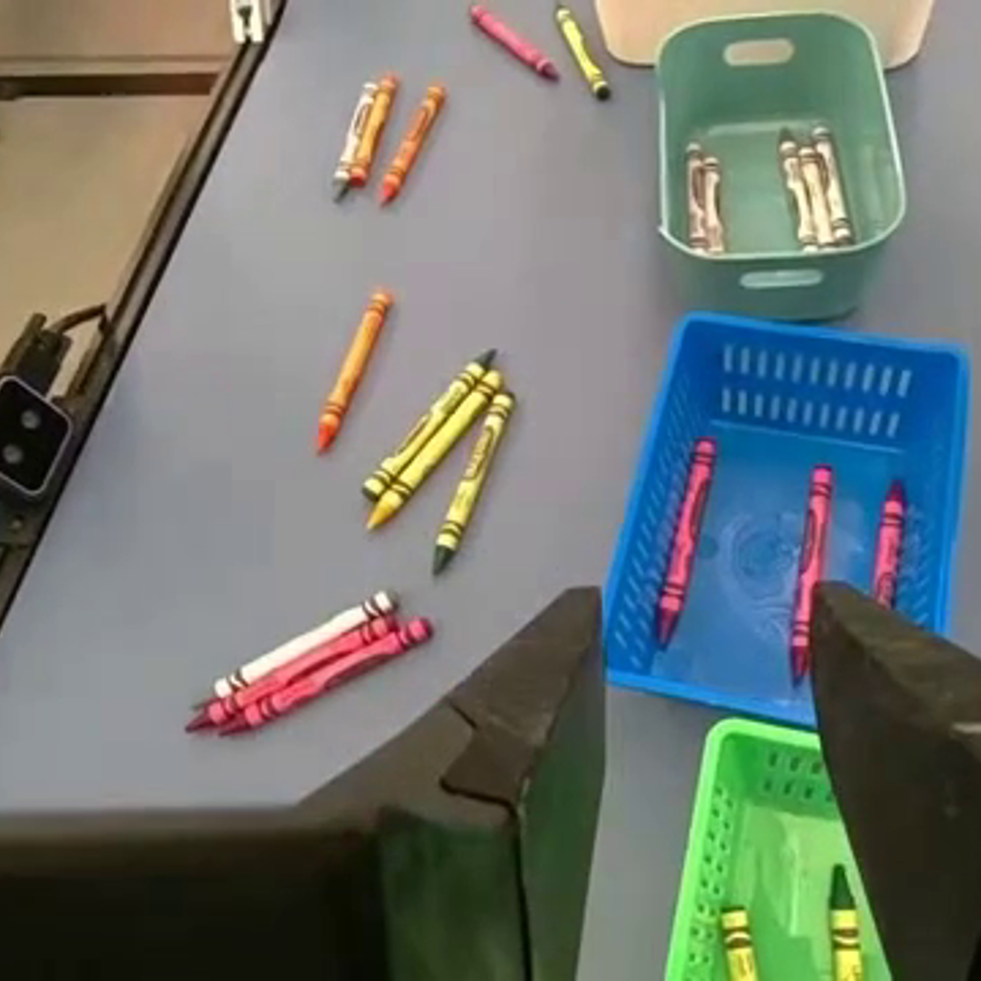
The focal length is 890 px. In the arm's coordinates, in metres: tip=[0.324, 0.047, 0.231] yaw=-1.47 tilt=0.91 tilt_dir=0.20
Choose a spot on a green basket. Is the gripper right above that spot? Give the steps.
Green basket: at (767, 848)
Where the gripper would land: (727, 878)
Error right in the picture ≈ 0.014 m
Error up in the picture ≈ 0.012 m
Picture right, in the arm's axes = (cos(yaw), sin(yaw)) = (cos(-1.47), sin(-1.47)) = (0.101, -0.995)
Picture up, in the arm's axes = (-sin(yaw), cos(yaw)) = (0.995, 0.101)
Move = error right · picture right + error up · picture up = 0.014 · (0.101, -0.995) + 0.012 · (0.995, 0.101) = (0.013, -0.013) m
Goal = tip + move = (0.324, 0.047) + (0.013, -0.013) = (0.337, 0.034) m
Distance to move = √(0.013² + (-0.013)²) = 0.018 m
Lined up (within 0.02 m)? 0.018 < 0.02, so yes
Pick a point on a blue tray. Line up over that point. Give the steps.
Blue tray: at (807, 396)
Where the gripper would land: (727, 878)
Error right in the picture ≈ 0.043 m
Error up in the picture ≈ 0.182 m
Picture right, in the arm's axes = (cos(yaw), sin(yaw)) = (cos(-1.47), sin(-1.47)) = (0.101, -0.995)
Picture up, in the arm's axes = (-sin(yaw), cos(yaw)) = (0.995, 0.101)
Move = error right · picture right + error up · picture up = 0.043 · (0.101, -0.995) + 0.182 · (0.995, 0.101) = (0.185, -0.024) m
Goal = tip + move = (0.324, 0.047) + (0.185, -0.024) = (0.509, 0.023) m
Distance to move = √(0.185² + (-0.024)²) = 0.187 m
Lined up before moving (within 0.02 m)? 0.187 ≥ 0.02, so no
